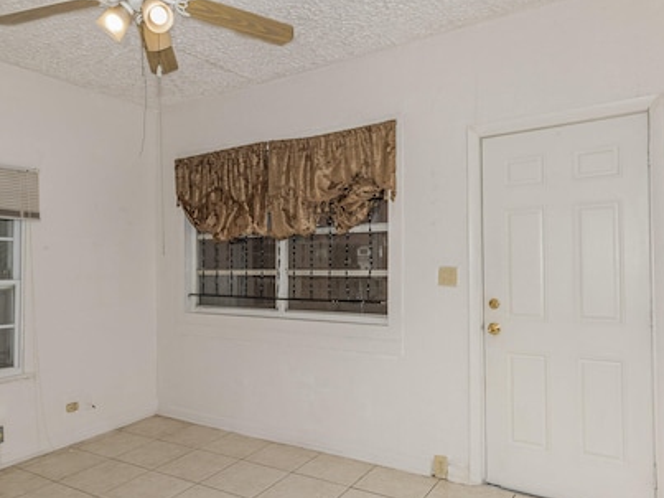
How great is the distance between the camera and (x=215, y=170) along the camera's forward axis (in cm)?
409

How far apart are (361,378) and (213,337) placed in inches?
56.5

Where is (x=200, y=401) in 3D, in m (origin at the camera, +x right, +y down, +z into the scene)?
(-1.18, 1.36, 4.17)

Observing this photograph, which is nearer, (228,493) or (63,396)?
(228,493)

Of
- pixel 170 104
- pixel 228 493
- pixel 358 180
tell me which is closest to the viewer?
pixel 228 493

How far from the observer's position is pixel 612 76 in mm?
2780

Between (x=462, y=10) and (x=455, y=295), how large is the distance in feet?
5.57

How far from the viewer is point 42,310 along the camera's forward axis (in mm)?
3543

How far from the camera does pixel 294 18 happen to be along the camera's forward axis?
2992 mm

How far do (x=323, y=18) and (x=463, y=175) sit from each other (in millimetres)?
1279

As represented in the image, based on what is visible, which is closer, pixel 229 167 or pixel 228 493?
pixel 228 493

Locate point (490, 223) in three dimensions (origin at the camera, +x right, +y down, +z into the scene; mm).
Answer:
(977, -150, 3110)

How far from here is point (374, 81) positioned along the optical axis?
3.49m

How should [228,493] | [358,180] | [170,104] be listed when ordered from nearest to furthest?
[228,493]
[358,180]
[170,104]

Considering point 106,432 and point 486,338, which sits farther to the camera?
point 106,432

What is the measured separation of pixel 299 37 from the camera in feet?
10.6

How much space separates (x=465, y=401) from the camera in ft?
10.1

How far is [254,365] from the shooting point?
3.90 metres

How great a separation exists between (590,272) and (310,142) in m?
2.02

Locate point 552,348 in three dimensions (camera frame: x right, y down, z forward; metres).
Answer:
(1.29, 0.59, 2.90)

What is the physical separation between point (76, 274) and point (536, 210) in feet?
11.2

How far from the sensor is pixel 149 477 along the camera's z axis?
10.1ft

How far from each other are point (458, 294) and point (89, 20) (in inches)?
110
